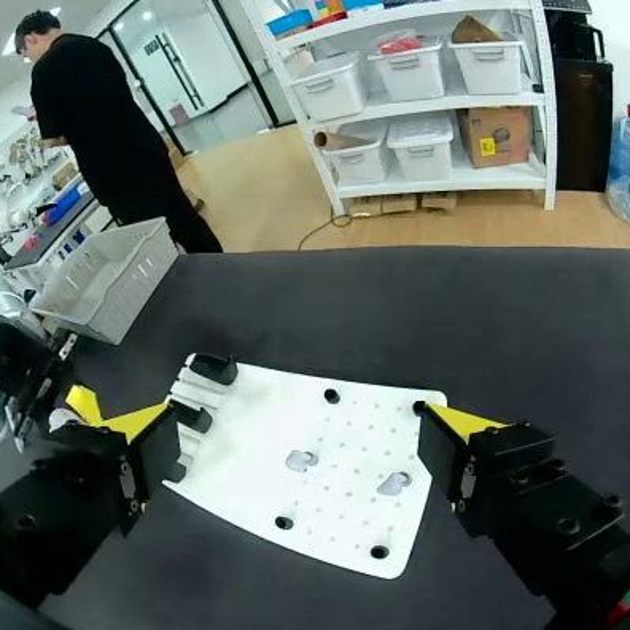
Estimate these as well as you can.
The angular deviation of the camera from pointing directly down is 44°.
